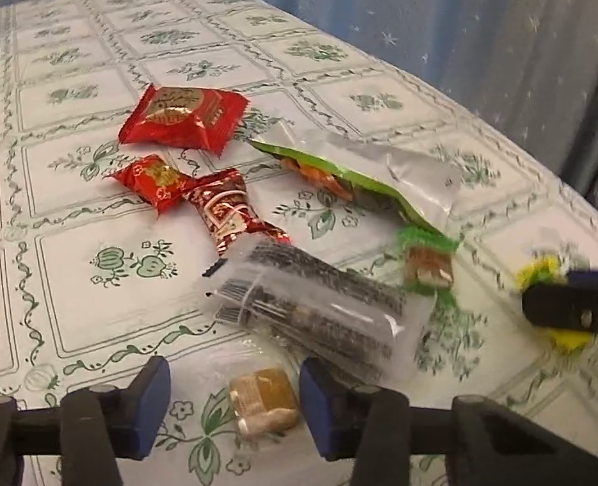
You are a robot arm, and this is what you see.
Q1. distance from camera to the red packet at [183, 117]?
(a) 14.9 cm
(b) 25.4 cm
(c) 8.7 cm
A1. b

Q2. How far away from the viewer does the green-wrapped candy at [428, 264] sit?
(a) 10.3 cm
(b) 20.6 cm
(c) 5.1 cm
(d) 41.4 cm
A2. b

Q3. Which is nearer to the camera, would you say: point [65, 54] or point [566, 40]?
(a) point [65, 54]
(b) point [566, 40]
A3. a

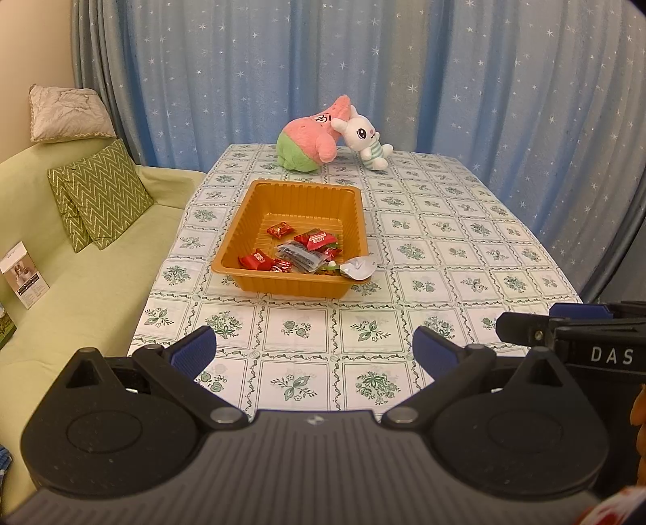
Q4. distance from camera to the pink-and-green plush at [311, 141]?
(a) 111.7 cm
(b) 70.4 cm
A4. b

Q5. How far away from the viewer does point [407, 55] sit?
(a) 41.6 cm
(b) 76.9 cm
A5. b

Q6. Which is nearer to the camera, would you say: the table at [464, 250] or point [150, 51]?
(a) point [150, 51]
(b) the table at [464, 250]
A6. b

